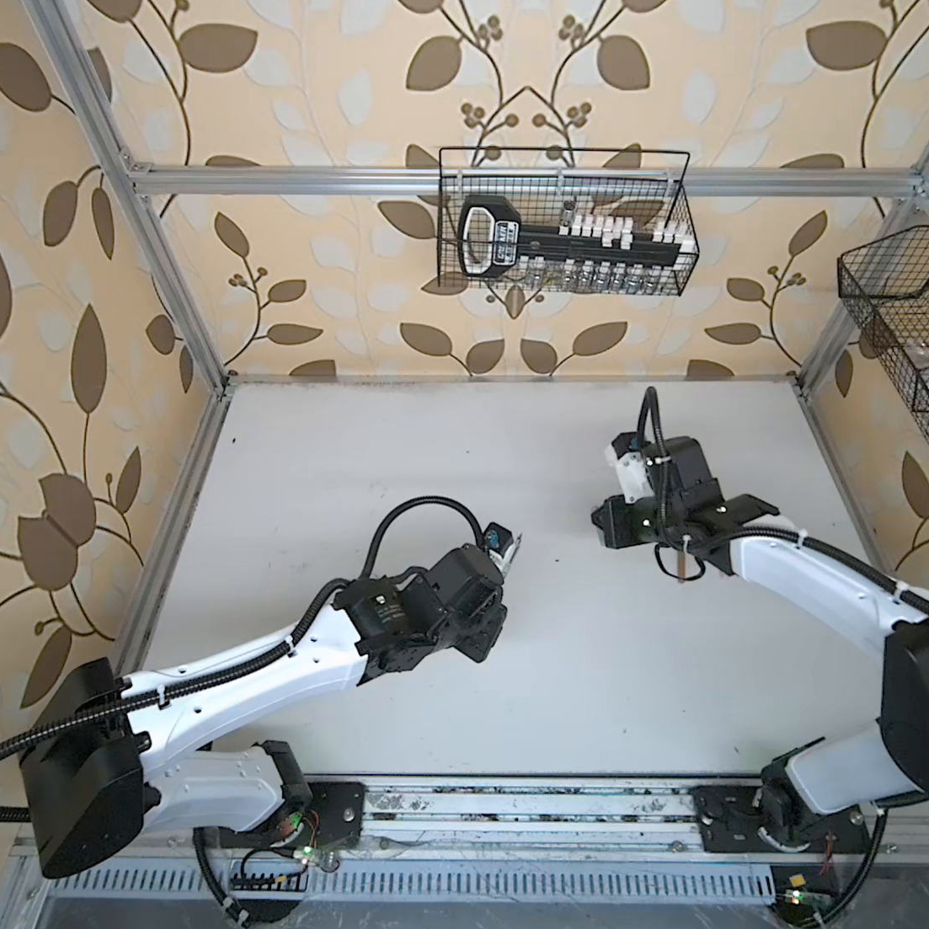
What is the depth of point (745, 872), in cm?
71.6
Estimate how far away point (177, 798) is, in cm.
50.4
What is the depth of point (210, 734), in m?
0.46
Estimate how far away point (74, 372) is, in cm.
84.1
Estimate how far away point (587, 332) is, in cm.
117.1
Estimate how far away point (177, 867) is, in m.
0.72
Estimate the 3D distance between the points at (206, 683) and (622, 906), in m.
0.56
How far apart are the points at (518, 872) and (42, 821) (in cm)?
51.0
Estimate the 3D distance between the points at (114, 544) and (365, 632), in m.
0.60
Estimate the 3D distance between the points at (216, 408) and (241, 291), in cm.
26.0
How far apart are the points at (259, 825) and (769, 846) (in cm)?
57.7
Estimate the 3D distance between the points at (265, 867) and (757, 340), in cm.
114.8
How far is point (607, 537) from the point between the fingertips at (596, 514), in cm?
11.0
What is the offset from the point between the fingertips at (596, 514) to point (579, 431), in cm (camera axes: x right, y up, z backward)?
-1.7, 12.0, -5.4
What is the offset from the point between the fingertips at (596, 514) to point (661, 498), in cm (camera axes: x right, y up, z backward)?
3.8, 4.0, 18.4
